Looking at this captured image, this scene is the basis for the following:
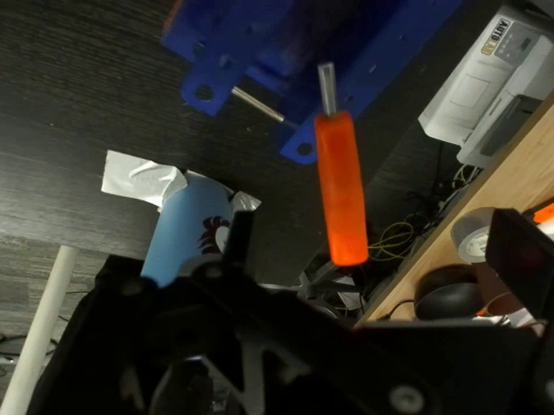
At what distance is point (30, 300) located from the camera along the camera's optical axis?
7.406ft

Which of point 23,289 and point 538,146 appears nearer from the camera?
point 538,146

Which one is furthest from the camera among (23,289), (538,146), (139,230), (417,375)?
(23,289)

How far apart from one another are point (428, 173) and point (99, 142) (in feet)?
4.816

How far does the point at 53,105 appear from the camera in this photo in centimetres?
36.0

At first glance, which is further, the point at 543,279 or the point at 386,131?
the point at 386,131

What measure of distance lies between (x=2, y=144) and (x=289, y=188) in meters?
0.256

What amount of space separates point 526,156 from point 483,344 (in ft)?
2.242

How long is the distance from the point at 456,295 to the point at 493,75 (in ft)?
2.114

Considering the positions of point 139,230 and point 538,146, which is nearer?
point 139,230

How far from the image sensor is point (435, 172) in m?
1.636

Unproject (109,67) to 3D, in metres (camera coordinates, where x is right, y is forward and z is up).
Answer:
(-0.129, 0.339, 0.109)

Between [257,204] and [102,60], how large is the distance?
0.194 meters

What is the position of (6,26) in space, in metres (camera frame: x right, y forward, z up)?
(-0.191, 0.316, 0.129)

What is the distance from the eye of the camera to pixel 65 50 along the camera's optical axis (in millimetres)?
329

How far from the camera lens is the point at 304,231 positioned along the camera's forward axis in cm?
48.2

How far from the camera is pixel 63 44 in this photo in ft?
1.070

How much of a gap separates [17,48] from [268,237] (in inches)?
11.31

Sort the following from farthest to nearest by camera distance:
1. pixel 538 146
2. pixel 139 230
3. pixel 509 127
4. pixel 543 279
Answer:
pixel 509 127 > pixel 538 146 > pixel 139 230 > pixel 543 279

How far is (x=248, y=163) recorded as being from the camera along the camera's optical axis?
1.348 ft

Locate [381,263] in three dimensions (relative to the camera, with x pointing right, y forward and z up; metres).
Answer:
(0.504, 2.001, -0.268)

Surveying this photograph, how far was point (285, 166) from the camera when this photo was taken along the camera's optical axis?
16.26 inches

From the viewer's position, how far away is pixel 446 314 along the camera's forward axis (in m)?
0.912
